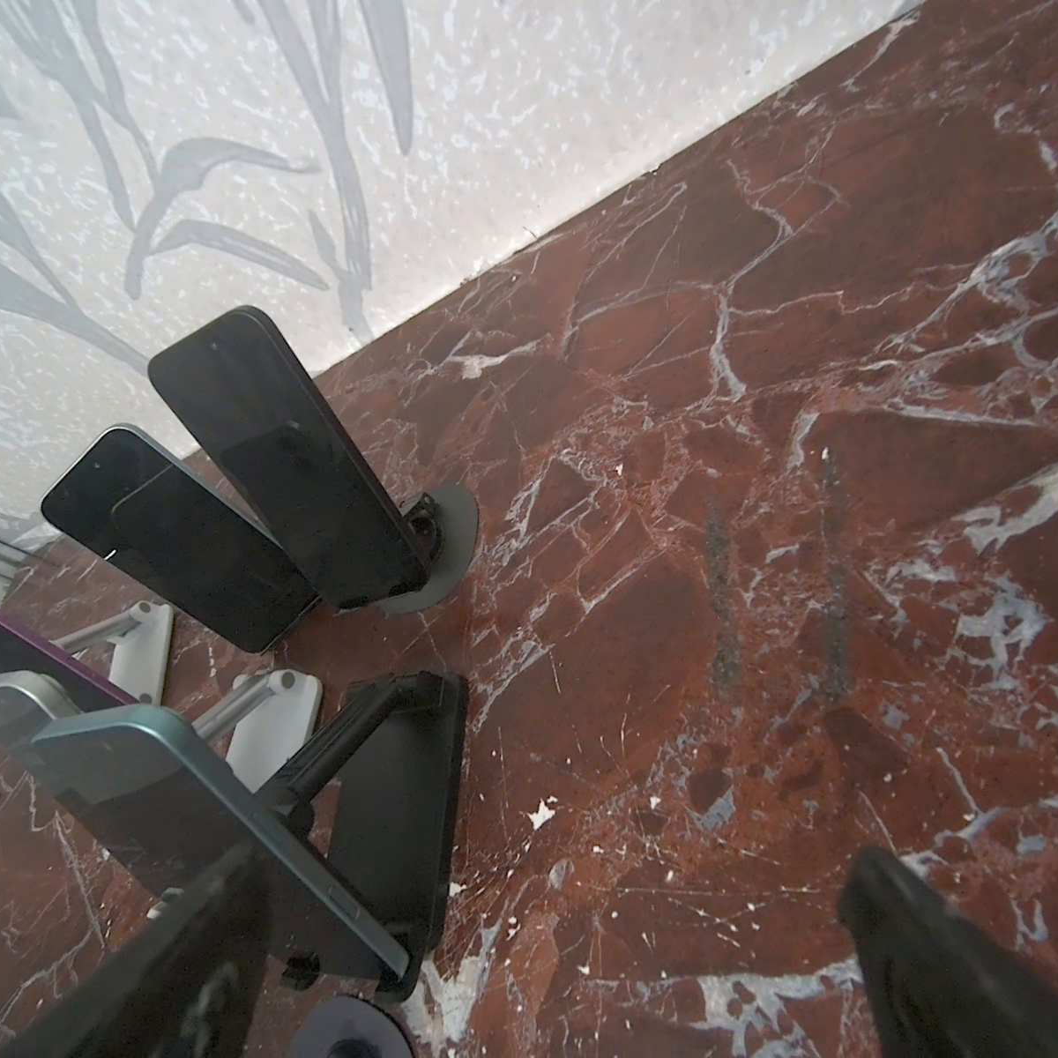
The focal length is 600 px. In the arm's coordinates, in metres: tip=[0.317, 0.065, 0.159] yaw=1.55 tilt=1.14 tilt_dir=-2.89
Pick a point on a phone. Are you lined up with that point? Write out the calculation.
Phone: pixel (128, 501)
Where the gripper would land if lowered vertically: (766, 923)
Error right in the image ≈ -0.286 m
Error up in the image ≈ 0.196 m
Image right, in the arm's axes = (cos(yaw), sin(yaw)) = (cos(1.55), sin(1.55)) = (0.021, 1.000)
Image up, in the arm's axes = (-sin(yaw), cos(yaw)) = (-1.000, 0.021)
Move = error right × image right + error up × image up = -0.286 × (0.021, 1.000) + 0.196 × (-1.000, 0.021) = (-0.202, -0.282) m
New position = tip + move = (0.317, 0.065) + (-0.202, -0.282) = (0.115, -0.217) m
Length of the move = √((-0.202)² + (-0.282)²) = 0.347 m
Lined up (within 0.02 m)? 0.347 ≥ 0.02, so no
